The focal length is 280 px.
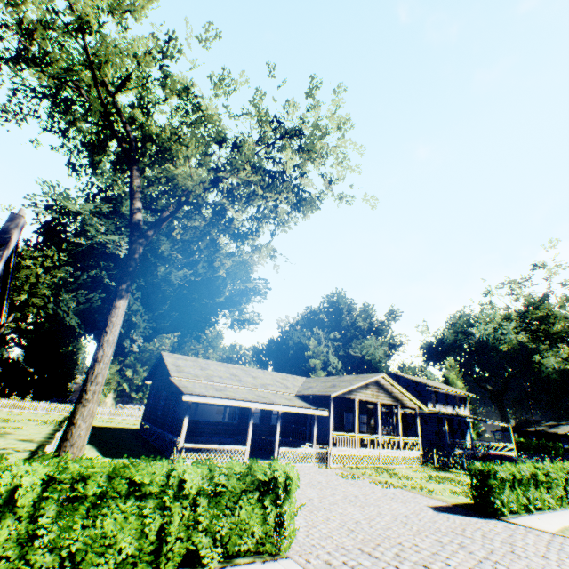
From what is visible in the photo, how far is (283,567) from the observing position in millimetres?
5926

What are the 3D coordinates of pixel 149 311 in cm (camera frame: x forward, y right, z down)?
(4525, -2142, 431)

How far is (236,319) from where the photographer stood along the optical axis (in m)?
51.6

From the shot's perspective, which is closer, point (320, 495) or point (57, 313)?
point (320, 495)

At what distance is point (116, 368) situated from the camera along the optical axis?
41.7m

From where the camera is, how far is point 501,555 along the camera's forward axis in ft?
25.3

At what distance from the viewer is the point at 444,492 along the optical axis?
15.0 m

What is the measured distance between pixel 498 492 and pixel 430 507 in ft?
8.86

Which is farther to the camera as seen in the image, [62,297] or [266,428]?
[62,297]

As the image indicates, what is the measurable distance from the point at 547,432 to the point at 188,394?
73999 millimetres

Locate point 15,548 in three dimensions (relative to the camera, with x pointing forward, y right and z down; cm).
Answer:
(448, -423, 415)

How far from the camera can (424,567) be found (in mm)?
6594

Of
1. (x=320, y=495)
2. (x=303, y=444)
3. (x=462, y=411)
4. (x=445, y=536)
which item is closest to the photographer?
(x=445, y=536)

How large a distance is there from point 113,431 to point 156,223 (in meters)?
22.6

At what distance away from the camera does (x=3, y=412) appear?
31.3 m

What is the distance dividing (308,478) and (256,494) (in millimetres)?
10038

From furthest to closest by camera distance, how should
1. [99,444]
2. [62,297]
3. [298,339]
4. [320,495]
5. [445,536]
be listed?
[298,339]
[62,297]
[99,444]
[320,495]
[445,536]

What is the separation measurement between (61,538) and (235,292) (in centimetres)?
5010

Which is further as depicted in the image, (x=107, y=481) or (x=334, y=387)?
(x=334, y=387)

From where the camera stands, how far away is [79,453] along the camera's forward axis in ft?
26.1

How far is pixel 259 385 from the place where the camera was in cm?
2275

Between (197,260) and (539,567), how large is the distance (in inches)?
1876

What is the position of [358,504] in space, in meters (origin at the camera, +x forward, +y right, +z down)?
(11.23, 2.93, 8.68)
